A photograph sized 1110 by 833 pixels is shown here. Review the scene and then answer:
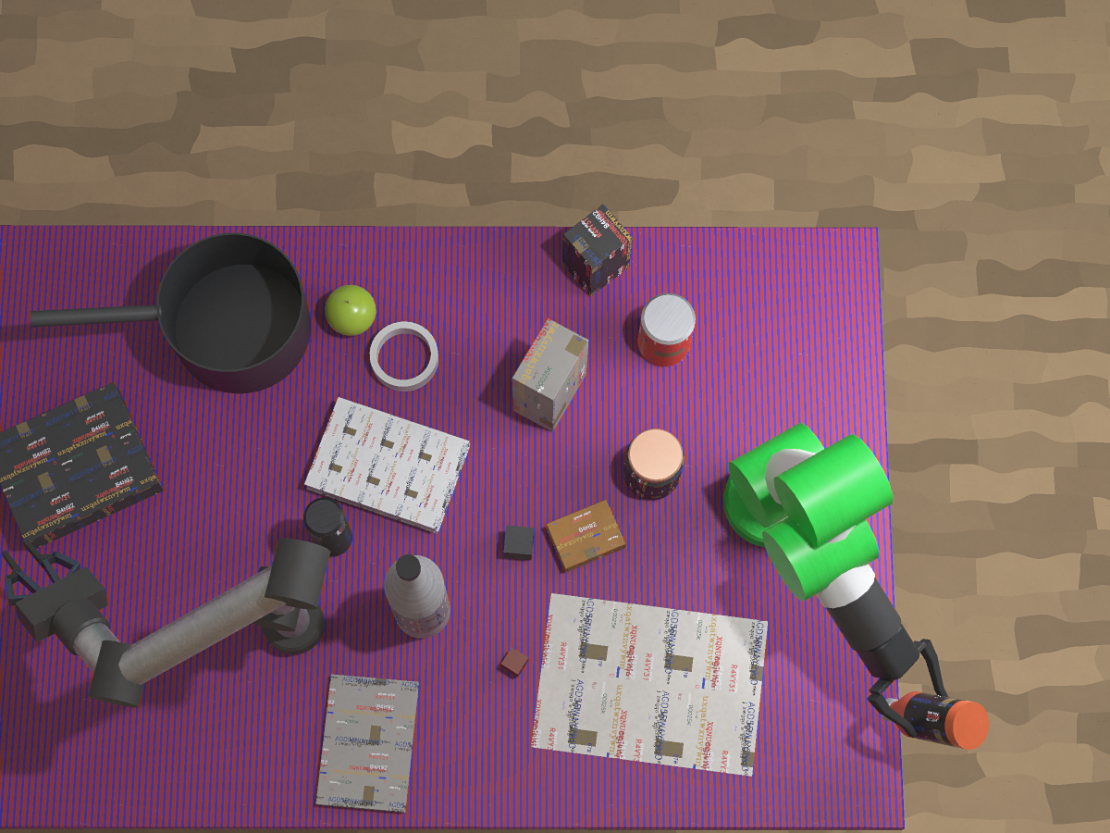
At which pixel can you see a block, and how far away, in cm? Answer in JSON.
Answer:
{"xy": [514, 662], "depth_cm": 270.9}

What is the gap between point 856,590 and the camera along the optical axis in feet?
8.145

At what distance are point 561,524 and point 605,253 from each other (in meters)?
0.375

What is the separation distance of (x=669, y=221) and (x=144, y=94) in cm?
102.0

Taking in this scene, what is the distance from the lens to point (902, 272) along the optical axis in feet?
12.266

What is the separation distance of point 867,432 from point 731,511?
233mm

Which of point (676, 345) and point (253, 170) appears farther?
point (253, 170)

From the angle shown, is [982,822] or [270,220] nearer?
[982,822]

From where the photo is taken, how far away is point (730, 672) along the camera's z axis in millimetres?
2733

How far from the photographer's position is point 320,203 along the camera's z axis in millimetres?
3770

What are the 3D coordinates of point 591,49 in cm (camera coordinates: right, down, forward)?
(7.0, -69.9, 385.8)

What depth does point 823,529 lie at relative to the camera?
2.411m

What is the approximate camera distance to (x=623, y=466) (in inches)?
109.94

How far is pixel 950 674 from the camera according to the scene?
353.7 cm

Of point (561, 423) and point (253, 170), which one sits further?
point (253, 170)

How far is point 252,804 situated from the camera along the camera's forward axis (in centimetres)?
268.2

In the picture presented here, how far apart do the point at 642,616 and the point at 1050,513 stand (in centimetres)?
115.8

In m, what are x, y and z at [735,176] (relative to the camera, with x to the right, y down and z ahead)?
(0.338, -0.449, 3.789)
